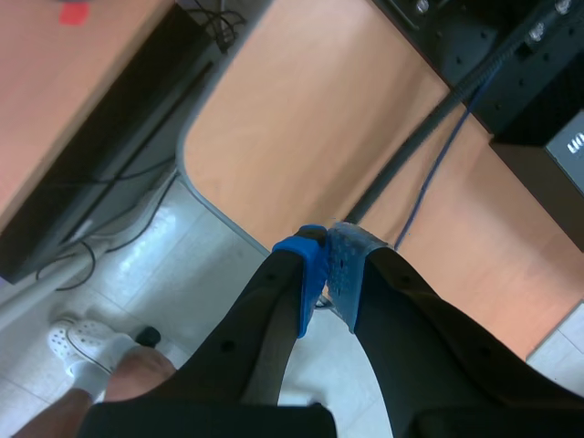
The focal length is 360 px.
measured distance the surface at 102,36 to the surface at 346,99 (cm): 23.2
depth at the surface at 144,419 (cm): 4.7
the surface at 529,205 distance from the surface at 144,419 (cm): 43.3
